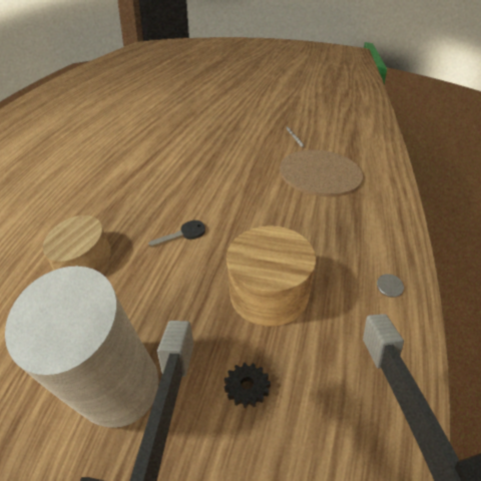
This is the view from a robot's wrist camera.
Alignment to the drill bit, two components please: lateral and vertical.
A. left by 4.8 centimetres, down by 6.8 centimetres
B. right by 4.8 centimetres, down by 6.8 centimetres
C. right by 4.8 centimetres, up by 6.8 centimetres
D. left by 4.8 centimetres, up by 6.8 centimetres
C
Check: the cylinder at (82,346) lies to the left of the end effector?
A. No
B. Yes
B
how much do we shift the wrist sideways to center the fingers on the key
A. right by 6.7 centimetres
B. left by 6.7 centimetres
B
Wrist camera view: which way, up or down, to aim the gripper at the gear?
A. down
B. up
A
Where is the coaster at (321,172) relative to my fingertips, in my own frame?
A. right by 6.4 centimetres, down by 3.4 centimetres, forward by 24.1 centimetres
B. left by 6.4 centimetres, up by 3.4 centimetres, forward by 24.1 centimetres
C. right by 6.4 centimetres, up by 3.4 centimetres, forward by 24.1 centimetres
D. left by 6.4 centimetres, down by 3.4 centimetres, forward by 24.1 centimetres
C
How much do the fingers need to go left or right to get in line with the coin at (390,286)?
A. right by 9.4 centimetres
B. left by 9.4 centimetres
A
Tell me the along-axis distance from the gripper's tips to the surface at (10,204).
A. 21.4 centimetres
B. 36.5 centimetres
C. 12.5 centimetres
A
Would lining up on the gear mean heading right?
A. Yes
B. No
B
